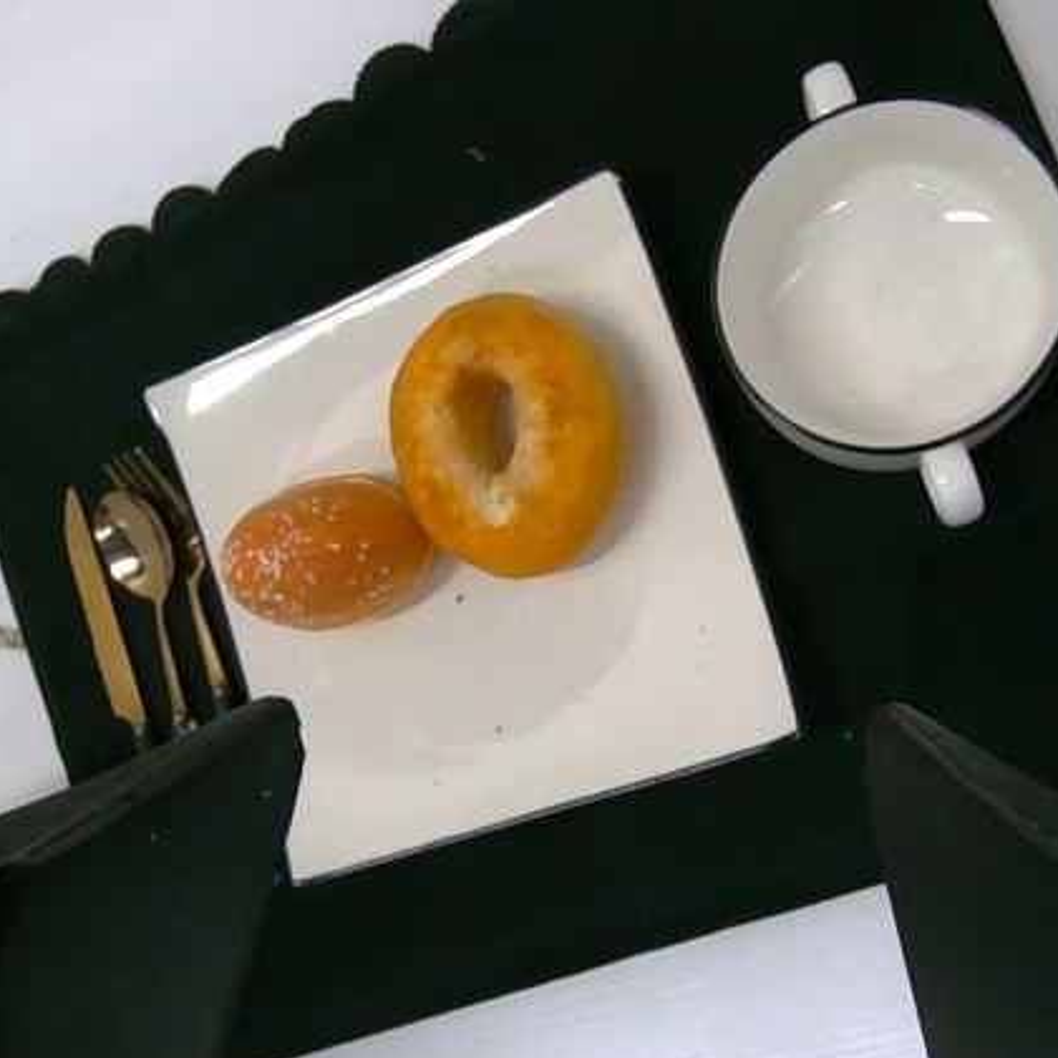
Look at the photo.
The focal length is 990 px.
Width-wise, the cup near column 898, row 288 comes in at 107 millimetres.
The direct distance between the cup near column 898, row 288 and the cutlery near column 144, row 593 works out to 326 millimetres.
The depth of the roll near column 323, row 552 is 349 millimetres.
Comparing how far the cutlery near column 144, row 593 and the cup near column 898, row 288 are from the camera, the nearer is the cup.
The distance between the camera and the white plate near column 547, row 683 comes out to 368 millimetres.
